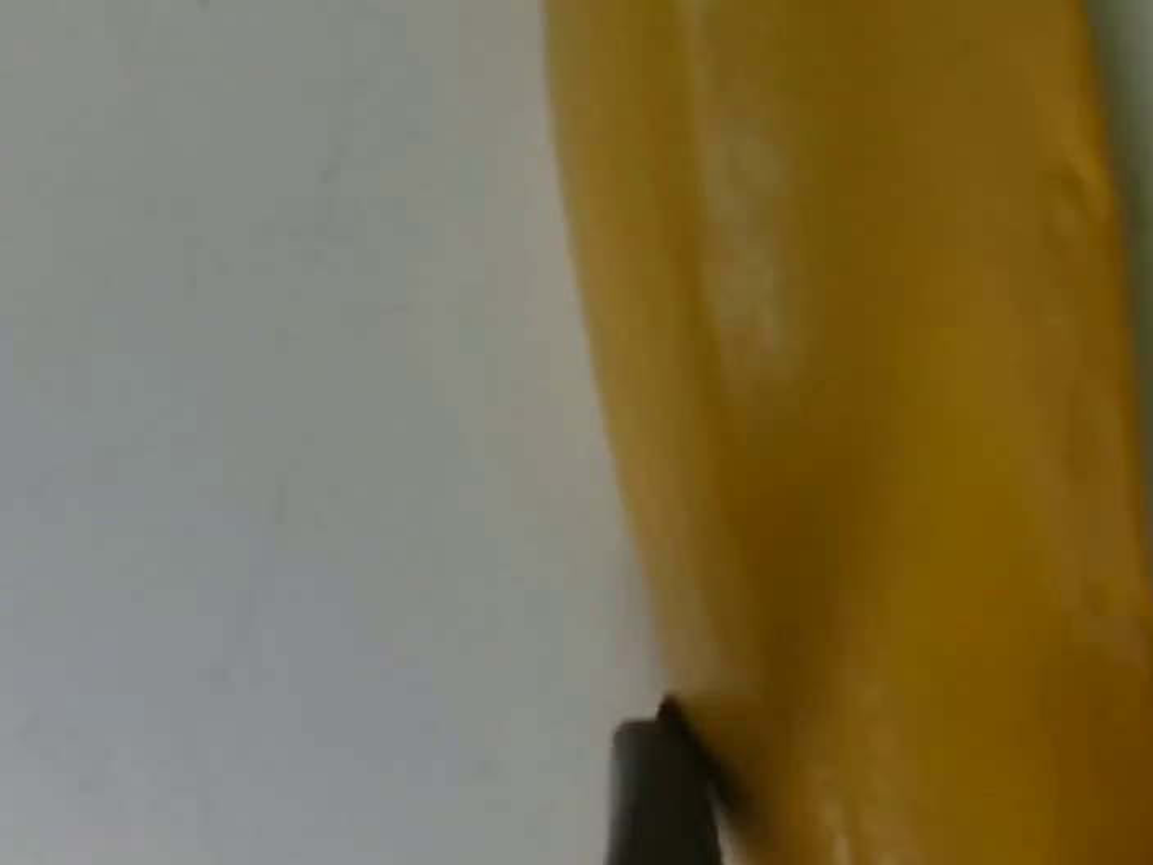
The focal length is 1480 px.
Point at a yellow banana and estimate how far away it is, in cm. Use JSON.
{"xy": [857, 346], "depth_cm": 10.2}
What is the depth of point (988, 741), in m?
0.104
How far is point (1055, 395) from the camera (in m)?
0.103
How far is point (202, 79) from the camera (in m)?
0.114
